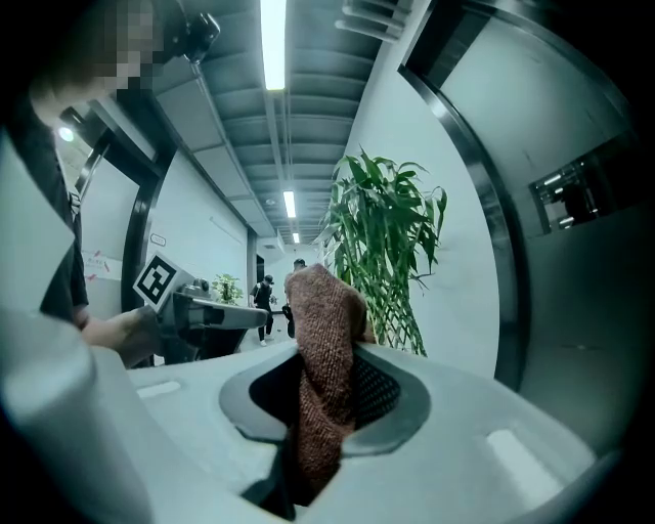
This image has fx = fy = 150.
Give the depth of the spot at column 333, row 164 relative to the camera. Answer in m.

Its depth is about 2.572 m.

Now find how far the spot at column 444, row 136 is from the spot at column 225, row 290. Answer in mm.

Just about 3497 mm.

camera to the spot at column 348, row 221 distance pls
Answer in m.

Around 0.697 m.

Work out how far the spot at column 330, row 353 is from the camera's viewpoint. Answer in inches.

It's roughly 3.0 in from the lens.

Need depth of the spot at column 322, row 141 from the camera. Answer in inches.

Around 81.0 in.

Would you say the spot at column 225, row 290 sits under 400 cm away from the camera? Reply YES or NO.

YES

